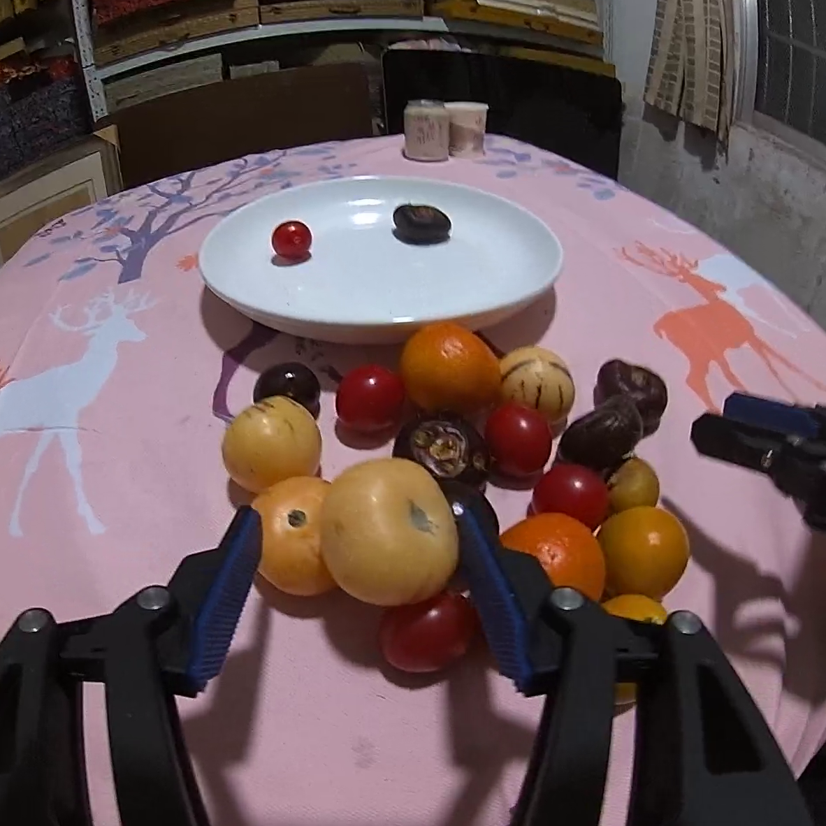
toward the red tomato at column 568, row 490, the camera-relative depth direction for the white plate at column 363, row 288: closer
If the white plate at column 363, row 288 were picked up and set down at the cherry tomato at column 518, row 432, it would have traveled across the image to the right.
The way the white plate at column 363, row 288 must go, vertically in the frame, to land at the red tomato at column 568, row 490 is down.
